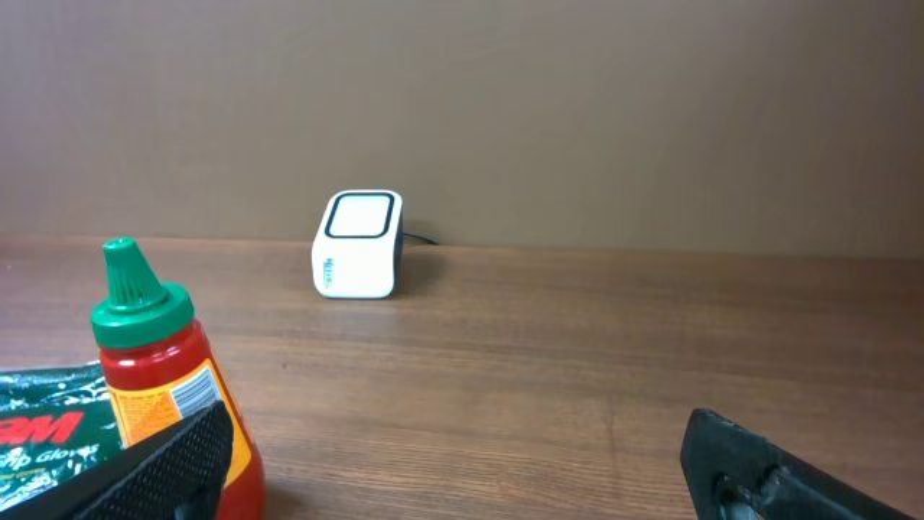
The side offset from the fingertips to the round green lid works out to 140 millimeters to the left.
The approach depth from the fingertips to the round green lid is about 104 millimeters.
